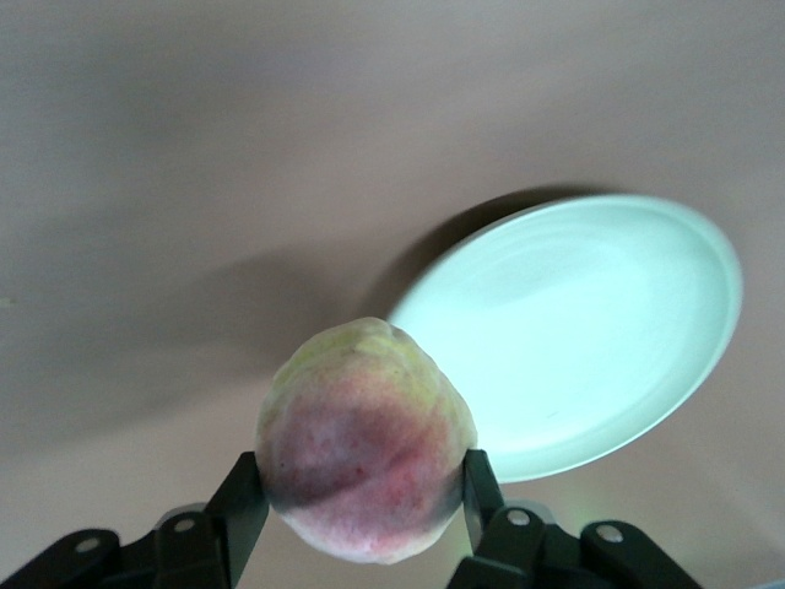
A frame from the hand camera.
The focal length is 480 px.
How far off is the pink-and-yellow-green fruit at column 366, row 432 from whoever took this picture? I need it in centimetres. The depth is 12.6 cm.
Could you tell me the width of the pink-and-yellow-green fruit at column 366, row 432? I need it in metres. I'd estimate 0.067 m.
